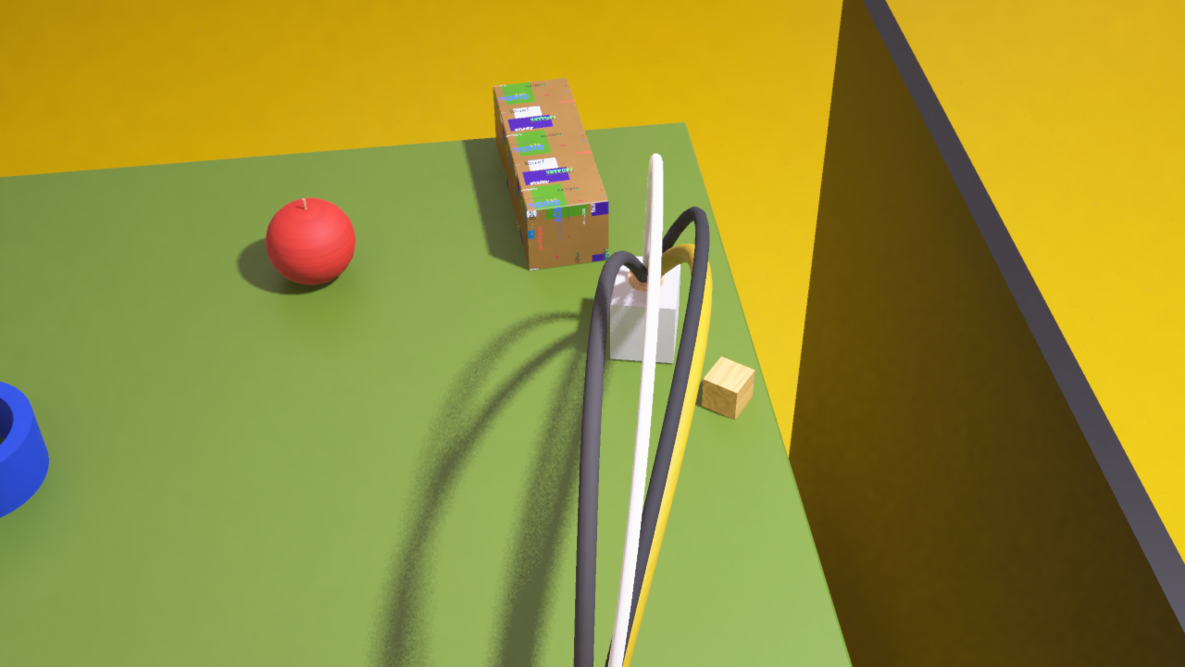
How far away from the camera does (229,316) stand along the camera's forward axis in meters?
1.253

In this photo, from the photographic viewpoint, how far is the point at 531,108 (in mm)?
1359

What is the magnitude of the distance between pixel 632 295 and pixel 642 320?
0.021 m

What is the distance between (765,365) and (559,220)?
1018mm

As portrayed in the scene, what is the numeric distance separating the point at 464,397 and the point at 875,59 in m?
0.468

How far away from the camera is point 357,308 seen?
1260 mm

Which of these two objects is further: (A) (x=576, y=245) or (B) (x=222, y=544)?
(A) (x=576, y=245)

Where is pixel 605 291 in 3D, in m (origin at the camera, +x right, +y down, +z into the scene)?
(0.008, -0.026, 0.942)

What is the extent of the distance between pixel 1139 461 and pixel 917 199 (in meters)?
1.021

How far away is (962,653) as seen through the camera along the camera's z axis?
1228mm

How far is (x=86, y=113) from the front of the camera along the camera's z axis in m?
2.723

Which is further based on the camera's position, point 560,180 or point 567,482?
point 560,180

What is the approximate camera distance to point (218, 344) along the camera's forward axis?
1.228 meters

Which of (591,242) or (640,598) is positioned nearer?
(640,598)

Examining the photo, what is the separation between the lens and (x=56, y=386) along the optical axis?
1.193 metres

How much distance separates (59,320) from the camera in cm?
125.1

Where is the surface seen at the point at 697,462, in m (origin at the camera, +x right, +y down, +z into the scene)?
(0.078, 0.096, 1.129)
